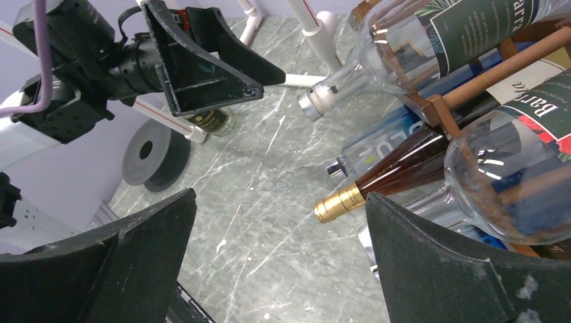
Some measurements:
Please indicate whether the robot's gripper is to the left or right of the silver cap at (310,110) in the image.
left
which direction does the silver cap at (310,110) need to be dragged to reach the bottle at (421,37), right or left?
right
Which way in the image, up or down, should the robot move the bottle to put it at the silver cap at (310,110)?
down
